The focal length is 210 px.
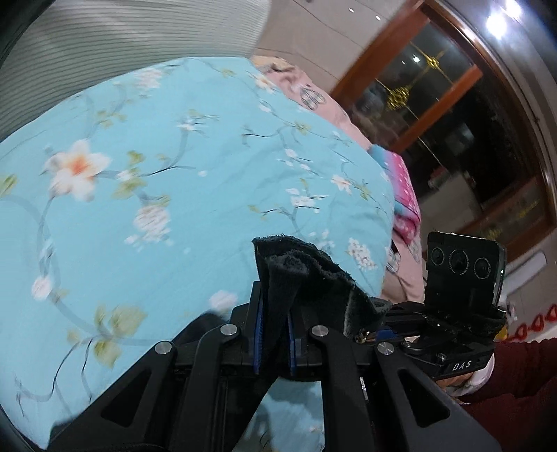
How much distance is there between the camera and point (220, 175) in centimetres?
33.2

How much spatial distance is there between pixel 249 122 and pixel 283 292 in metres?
0.44

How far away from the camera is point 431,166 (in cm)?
274.6

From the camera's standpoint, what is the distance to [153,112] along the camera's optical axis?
0.31 meters

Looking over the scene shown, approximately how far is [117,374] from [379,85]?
2.76m

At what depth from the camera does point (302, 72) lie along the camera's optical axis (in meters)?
1.39

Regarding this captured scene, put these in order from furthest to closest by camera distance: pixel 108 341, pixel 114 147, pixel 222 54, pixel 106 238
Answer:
1. pixel 222 54
2. pixel 114 147
3. pixel 106 238
4. pixel 108 341

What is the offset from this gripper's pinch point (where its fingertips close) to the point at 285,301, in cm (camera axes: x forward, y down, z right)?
(-3.8, -0.4, 0.5)

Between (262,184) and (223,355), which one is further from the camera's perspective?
(262,184)

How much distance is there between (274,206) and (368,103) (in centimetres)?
245.8

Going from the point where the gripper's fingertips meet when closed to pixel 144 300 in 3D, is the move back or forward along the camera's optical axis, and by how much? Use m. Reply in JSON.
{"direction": "forward", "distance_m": 0.068}

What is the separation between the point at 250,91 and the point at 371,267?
53.6 cm

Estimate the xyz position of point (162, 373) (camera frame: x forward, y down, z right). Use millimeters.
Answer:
(50, 44, -36)

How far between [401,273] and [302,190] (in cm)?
115.9

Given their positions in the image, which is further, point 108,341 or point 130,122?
point 130,122

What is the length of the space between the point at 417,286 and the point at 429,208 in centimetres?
292.0

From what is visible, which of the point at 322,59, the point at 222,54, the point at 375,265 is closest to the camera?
the point at 375,265

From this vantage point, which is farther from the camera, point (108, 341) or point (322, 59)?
point (322, 59)

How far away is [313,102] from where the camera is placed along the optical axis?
1.30 metres

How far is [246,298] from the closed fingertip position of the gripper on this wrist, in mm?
140

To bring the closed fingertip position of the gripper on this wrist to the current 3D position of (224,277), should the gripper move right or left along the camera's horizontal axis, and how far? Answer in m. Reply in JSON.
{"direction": "left", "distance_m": 0.062}

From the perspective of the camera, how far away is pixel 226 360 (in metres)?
0.07

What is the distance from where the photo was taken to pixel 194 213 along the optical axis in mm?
281

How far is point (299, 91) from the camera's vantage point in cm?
124.3

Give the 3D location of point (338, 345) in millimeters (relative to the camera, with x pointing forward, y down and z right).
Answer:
(68, 41, 23)

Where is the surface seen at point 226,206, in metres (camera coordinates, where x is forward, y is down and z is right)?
(0.311, -0.039, -0.071)

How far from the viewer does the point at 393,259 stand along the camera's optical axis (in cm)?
121.9
